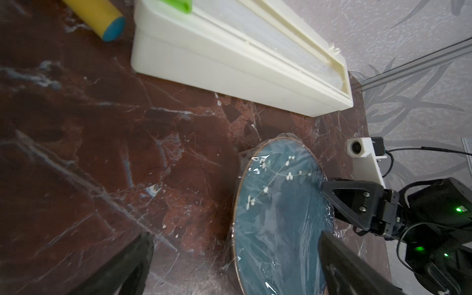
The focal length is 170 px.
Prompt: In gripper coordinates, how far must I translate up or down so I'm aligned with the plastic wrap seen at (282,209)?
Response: Move 3.3 inches down.

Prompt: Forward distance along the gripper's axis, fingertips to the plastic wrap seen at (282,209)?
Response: Still 4.0 inches.

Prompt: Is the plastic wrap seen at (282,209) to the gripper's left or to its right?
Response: From what I can see, right.

